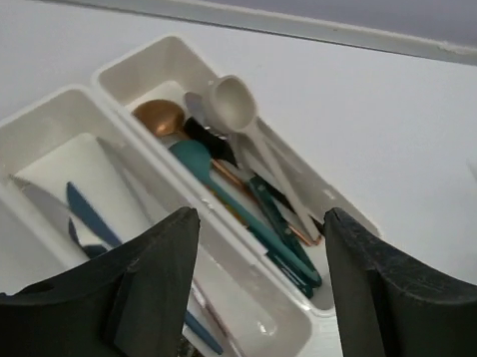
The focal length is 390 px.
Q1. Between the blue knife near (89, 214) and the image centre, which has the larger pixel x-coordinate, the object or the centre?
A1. the centre

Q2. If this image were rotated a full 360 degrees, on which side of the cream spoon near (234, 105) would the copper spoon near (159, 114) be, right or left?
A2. left

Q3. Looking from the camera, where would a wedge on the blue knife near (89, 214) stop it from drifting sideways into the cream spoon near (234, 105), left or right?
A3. right

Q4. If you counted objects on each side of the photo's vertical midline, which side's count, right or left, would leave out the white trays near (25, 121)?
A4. right

